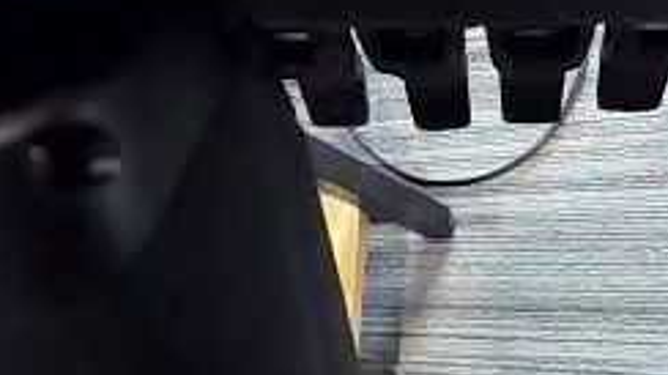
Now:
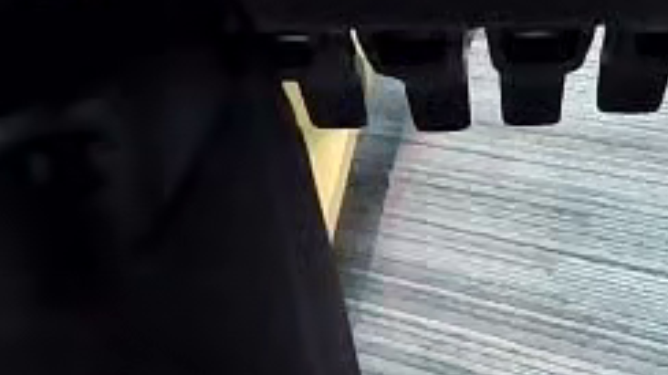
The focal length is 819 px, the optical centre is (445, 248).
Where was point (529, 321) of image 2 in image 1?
out of view
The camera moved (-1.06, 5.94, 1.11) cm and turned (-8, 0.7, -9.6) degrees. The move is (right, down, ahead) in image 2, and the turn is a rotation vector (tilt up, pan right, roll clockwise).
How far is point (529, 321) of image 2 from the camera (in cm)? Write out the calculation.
Same point in image 1: out of view, so can't triangulate
Depth by eye ≈ 62.5 cm
